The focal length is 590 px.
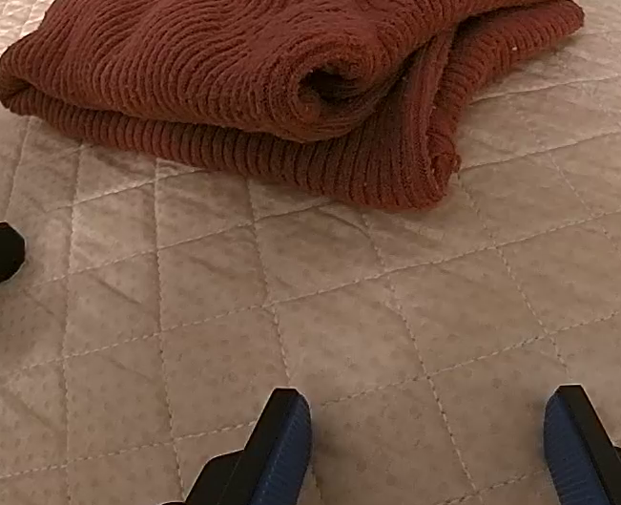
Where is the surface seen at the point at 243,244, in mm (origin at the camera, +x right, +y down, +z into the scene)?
(-19, -2, 164)

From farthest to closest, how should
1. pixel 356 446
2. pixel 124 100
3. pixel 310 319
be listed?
pixel 124 100 > pixel 310 319 > pixel 356 446

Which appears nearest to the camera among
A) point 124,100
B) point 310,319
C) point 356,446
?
point 356,446

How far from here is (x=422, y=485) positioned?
0.112 m

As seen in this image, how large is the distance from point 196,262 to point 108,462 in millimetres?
60

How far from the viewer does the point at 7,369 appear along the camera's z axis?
15.0cm

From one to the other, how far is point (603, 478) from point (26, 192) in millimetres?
201

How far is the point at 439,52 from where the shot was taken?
15.4cm

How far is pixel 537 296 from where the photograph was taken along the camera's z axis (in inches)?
5.37

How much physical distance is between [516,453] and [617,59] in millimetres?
160

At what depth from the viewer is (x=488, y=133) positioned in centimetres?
17.6

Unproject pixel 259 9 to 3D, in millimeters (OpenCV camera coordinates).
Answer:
(-18, -74, 170)

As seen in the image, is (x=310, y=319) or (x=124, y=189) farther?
(x=124, y=189)

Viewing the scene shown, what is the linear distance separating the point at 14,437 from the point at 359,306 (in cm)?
9.8

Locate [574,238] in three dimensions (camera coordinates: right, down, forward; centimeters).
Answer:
(7.0, -0.4, 14.5)

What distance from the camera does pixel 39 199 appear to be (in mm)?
194

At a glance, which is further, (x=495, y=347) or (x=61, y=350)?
(x=61, y=350)

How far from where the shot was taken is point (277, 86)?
13.8 cm

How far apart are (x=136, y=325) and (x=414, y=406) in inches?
2.99

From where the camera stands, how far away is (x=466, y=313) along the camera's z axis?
0.450 feet

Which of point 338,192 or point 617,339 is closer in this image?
point 617,339

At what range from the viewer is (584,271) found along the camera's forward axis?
0.454 ft

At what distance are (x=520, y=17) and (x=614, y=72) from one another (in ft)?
0.149
